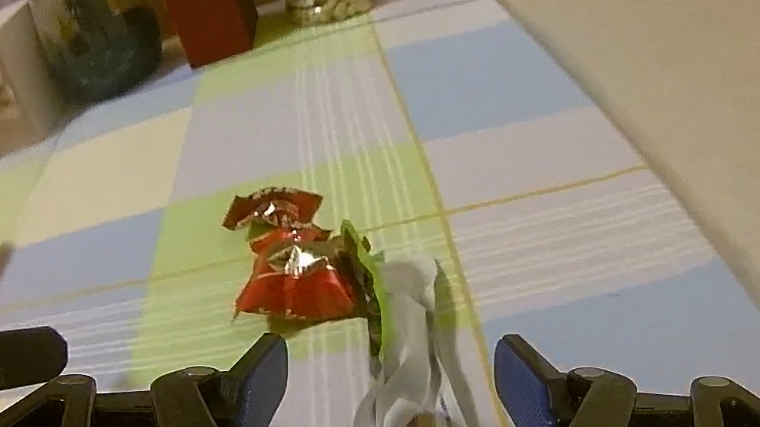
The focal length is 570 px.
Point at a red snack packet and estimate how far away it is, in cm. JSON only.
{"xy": [274, 206], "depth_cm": 31.7}
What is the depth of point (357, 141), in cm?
37.5
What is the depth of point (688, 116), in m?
0.25
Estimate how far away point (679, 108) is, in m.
0.25
